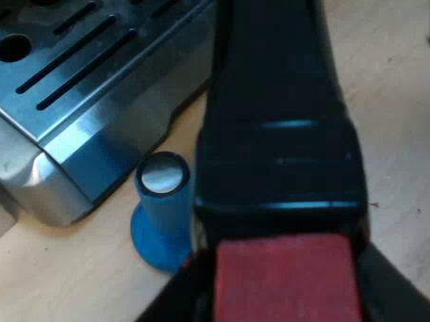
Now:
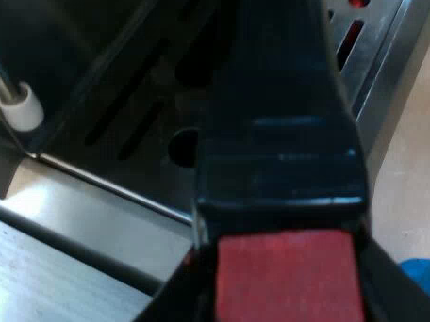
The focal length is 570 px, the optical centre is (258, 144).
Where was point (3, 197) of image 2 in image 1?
out of view
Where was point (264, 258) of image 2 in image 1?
moved
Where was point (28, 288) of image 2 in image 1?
out of view
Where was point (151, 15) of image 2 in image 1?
out of view
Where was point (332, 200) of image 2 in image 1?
moved
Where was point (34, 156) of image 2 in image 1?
out of view
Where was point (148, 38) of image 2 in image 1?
out of view
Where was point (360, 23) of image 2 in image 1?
out of view
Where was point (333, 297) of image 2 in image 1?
on the gripper
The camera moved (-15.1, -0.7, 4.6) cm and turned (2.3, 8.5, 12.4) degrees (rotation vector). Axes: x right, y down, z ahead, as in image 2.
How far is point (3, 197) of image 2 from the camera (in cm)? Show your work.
Match in image 1: out of view, so can't triangulate
Depth ≈ 22.6 cm
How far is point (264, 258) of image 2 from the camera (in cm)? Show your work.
Match in image 1: it moved, so can't triangulate
Depth ≈ 8.2 cm
